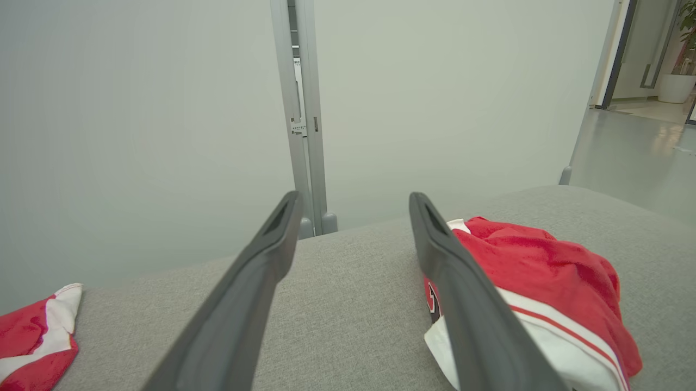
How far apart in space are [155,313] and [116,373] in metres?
0.067

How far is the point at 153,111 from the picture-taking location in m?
0.504

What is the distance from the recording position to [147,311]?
28.4cm

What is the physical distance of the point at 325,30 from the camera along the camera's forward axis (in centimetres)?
55.1

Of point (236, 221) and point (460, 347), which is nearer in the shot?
point (460, 347)

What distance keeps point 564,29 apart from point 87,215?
1.309 metres

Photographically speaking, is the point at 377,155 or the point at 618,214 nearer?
the point at 618,214

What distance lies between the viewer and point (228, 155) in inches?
22.85

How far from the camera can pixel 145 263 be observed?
0.604 metres

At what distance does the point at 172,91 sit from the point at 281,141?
9.00 inches

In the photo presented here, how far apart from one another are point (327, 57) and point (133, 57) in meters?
0.363

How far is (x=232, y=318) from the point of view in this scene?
6.1cm

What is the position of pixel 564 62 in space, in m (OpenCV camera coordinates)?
(0.674, -0.389, 0.796)

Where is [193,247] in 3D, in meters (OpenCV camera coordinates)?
(-0.368, 0.146, 0.630)

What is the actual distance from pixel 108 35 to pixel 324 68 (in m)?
0.391

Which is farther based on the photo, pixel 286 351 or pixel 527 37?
pixel 527 37

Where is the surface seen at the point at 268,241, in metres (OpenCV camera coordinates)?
(-0.023, 0.016, 0.079)

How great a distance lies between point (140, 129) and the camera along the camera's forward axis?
0.508m

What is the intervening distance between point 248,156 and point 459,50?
0.582 metres

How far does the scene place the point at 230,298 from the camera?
64 millimetres

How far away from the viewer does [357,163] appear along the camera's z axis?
2.272 ft

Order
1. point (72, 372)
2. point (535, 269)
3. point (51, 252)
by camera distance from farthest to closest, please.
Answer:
point (51, 252) > point (72, 372) > point (535, 269)

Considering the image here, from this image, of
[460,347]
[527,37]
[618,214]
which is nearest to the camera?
[460,347]
